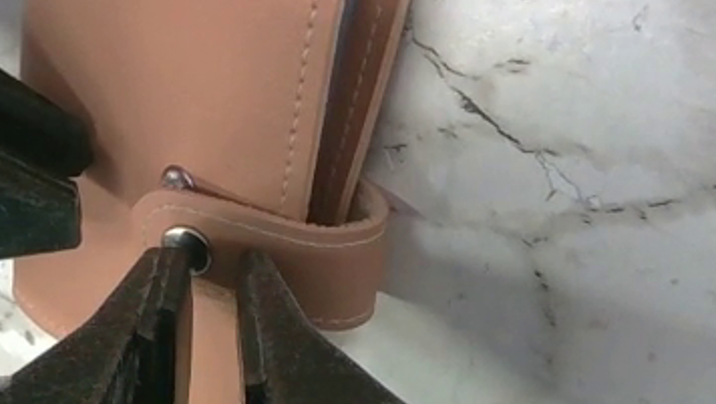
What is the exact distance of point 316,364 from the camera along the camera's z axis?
9.3cm

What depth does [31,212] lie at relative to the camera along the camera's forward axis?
0.144 metres

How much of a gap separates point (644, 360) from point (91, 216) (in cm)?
10.3

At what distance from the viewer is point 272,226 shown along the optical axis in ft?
0.473

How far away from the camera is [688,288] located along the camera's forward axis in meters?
0.131

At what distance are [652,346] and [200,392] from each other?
0.081 meters

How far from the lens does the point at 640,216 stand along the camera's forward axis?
5.13 inches

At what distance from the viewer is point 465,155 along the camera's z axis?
0.142 m

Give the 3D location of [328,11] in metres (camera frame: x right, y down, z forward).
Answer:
(-0.005, -0.028, 0.128)

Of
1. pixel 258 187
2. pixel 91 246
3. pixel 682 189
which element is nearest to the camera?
pixel 682 189

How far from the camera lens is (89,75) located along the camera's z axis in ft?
0.517

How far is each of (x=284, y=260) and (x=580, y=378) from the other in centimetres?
5.1

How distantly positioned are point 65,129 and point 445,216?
71 mm

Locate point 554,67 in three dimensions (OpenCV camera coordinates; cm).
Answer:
(2.8, -1.9, 12.9)

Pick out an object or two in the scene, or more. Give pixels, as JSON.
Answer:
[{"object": "metal stud", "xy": [186, 240]}]

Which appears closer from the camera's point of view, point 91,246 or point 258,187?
point 258,187

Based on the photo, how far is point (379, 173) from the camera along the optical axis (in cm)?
15.2

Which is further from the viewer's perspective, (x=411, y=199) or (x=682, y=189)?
(x=411, y=199)
